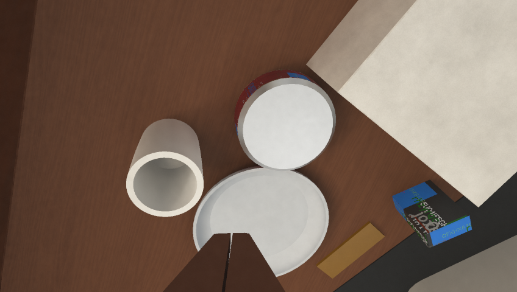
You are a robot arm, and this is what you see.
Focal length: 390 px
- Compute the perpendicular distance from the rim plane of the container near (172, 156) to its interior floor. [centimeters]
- roughly 7 centimeters
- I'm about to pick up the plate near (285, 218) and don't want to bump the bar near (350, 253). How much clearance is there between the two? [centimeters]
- roughly 3 centimeters
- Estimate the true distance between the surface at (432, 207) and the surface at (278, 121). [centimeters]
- roughly 18 centimeters
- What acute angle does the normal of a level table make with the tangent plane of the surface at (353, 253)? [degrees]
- roughly 90 degrees
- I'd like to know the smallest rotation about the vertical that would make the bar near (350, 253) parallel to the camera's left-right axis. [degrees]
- roughly 44 degrees
